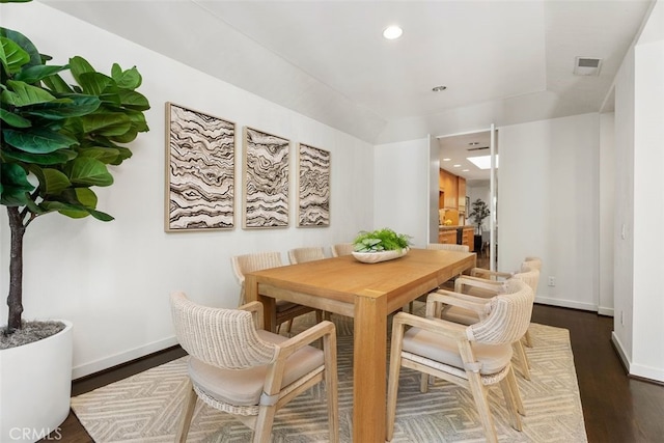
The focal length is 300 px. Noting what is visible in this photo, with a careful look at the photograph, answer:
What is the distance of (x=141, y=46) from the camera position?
2.37 m

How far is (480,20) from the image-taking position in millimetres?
2311

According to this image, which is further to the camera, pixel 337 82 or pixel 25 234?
pixel 337 82

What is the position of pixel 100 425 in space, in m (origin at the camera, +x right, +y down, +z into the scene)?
(-1.25, 1.10, 1.64)

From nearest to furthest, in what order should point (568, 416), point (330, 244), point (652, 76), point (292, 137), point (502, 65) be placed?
1. point (568, 416)
2. point (652, 76)
3. point (502, 65)
4. point (292, 137)
5. point (330, 244)

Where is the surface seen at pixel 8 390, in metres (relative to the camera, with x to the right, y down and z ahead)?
(-1.47, 0.77, 1.38)

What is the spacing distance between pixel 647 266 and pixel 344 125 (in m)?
3.53

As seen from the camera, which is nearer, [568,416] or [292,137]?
[568,416]

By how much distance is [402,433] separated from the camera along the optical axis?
160cm

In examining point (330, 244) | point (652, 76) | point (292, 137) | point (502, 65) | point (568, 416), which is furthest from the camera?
point (330, 244)

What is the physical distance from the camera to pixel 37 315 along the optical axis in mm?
1893

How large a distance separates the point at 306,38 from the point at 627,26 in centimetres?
235

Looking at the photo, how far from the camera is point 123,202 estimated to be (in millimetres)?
2283

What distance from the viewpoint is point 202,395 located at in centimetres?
125

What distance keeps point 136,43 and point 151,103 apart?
1.45 feet

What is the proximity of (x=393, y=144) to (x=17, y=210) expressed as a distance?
4.70 meters

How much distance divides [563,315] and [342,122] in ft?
12.2

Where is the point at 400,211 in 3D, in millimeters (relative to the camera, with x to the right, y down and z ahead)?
(1169, -176, 5137)

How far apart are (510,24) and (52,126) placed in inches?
120

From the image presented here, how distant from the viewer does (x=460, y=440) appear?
154 centimetres

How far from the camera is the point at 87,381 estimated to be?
2.07 meters

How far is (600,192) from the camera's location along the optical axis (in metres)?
3.62

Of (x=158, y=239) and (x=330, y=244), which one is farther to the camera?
(x=330, y=244)
